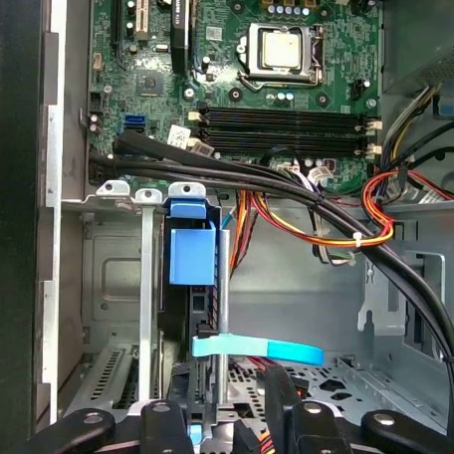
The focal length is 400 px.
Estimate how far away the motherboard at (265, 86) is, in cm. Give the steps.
Actual size ~ 24.4 cm
Edges: (90, 86), (377, 86)
Size in the image = 377 - 90 = 287 px
Depth = focal length * actual size / size in the image = 400 * 24.4 / 287 = 34.0 cm
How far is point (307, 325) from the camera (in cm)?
34.9
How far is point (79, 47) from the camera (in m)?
0.291
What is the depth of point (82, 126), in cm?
30.1
